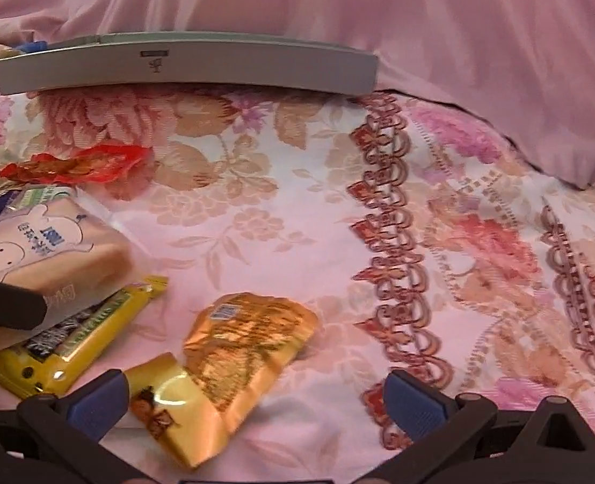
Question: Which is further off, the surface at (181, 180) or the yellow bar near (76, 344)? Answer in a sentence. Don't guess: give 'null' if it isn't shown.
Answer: Measured from the camera, the farther of the surface at (181, 180) and the yellow bar near (76, 344) is the surface at (181, 180).

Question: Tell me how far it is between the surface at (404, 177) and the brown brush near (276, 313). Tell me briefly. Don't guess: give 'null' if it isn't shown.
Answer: null

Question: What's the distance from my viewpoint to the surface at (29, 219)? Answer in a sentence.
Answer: The estimated depth of the surface at (29, 219) from the camera is 0.192 metres.

